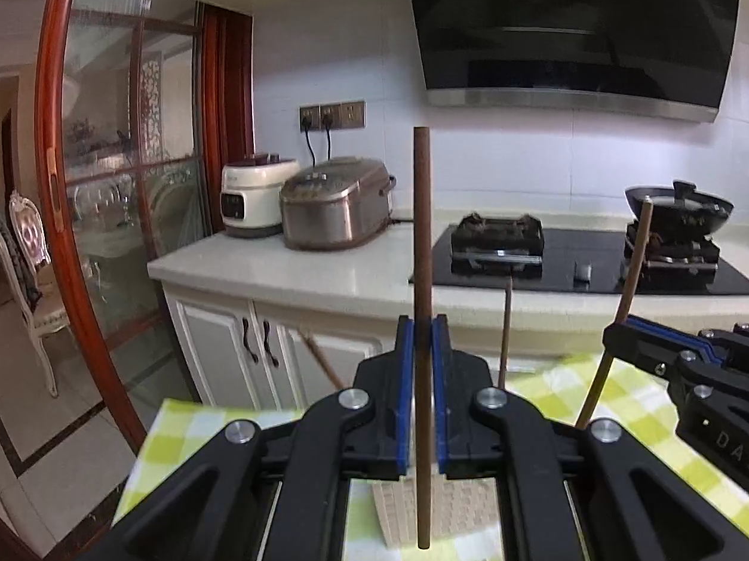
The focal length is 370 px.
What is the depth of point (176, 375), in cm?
109.5
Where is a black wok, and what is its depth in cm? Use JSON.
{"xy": [678, 205], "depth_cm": 68.7}
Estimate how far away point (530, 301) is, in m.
0.624
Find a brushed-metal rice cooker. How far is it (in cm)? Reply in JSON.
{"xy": [335, 205], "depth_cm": 88.0}
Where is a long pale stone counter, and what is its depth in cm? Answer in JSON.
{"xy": [282, 268], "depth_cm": 82.2}
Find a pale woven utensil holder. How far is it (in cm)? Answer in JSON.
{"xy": [460, 507], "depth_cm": 27.1}
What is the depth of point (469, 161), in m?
1.143
